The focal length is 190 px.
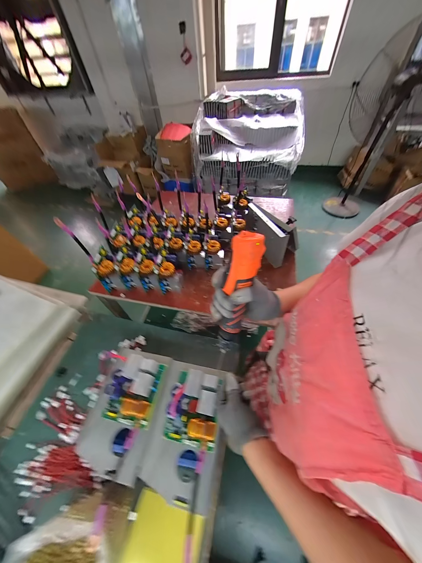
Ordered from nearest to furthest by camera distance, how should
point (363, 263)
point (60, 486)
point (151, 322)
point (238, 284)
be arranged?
point (363, 263)
point (238, 284)
point (60, 486)
point (151, 322)

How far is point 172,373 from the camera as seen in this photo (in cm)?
54.2

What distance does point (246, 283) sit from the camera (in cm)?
30.6

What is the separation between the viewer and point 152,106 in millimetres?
2127

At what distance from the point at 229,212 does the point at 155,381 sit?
808 mm

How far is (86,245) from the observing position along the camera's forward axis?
7.384ft

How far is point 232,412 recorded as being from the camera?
347 mm

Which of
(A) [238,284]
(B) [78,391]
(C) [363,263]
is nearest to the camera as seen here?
(C) [363,263]

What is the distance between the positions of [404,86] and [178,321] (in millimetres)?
2482

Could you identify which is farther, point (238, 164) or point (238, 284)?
point (238, 164)

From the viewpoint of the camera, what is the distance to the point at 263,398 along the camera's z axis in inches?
15.85

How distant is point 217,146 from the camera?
208.9cm

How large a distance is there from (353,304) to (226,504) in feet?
4.359

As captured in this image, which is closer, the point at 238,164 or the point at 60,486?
the point at 60,486

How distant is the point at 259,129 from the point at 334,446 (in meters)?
2.574

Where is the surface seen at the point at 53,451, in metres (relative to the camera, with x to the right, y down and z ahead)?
(-0.425, 0.459, 0.518)

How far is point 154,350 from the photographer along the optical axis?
687mm

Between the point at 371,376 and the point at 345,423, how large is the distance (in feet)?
0.163

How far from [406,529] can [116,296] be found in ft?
2.654

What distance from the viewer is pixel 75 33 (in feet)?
4.951

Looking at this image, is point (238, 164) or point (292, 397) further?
point (238, 164)

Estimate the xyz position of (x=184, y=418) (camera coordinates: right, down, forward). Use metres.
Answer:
(-0.064, 0.334, 0.468)

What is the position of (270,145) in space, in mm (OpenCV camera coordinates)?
(618, -1418, 1999)
